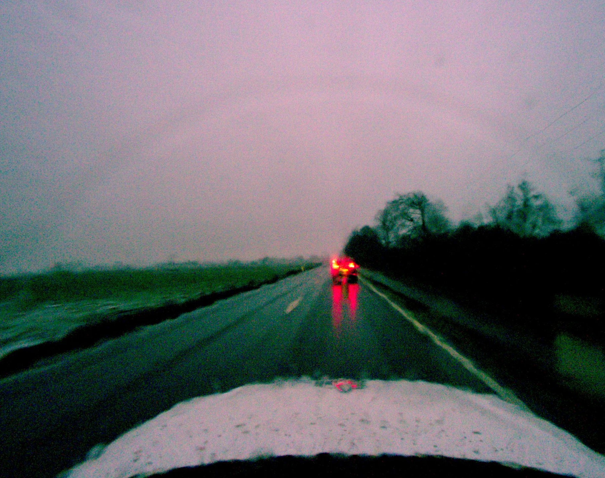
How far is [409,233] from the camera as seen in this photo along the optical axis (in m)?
38.0

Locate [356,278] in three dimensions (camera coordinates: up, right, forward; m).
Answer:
(-2.70, 3.84, 21.81)

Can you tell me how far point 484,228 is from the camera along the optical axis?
609 inches

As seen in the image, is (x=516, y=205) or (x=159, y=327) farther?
(x=516, y=205)

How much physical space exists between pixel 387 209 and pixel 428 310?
1308 inches

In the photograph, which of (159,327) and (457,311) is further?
(457,311)

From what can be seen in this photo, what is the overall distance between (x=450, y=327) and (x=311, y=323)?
330 centimetres

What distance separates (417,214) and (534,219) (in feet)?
63.7

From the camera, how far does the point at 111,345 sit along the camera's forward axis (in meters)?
7.22

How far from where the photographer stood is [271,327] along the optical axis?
7.33 m

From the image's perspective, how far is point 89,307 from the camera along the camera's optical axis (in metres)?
22.8

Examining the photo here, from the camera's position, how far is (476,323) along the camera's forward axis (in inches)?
313

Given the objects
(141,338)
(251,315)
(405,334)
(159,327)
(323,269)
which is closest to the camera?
(405,334)

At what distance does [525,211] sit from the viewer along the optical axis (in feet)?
151

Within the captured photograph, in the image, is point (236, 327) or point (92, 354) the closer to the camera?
point (92, 354)

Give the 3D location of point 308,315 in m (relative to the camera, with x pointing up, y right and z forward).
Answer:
(-2.10, 0.19, 8.73)

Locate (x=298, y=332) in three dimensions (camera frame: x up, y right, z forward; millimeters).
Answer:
(-2004, -74, 6883)

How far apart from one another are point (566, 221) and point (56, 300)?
145 feet

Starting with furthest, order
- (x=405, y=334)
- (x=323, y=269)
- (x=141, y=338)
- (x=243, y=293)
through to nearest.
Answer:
(x=323, y=269), (x=243, y=293), (x=141, y=338), (x=405, y=334)

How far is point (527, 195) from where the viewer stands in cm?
4825

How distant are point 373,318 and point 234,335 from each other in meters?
3.42

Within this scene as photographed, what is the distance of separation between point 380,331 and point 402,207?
118ft

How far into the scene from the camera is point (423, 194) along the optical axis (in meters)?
37.8
